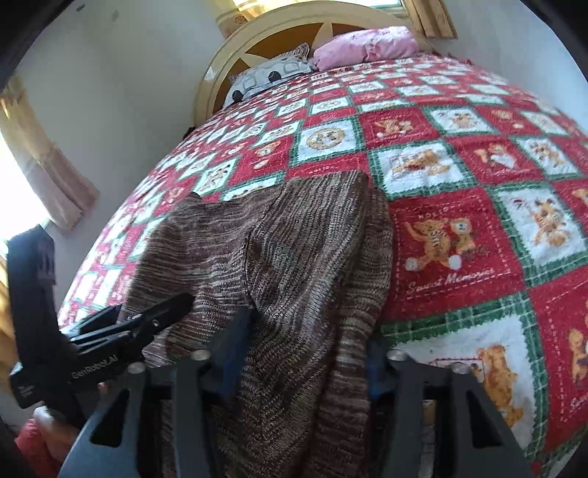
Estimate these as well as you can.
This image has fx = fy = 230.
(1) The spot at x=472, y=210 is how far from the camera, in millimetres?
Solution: 116 millimetres
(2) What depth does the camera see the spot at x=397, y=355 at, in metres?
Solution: 0.070 metres
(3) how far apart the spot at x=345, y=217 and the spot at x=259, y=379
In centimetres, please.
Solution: 8.9 centimetres
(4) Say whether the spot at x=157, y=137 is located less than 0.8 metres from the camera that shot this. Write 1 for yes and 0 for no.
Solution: 0
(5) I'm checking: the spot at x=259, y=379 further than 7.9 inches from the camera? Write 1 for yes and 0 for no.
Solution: 0
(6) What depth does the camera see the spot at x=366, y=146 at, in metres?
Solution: 0.218 metres
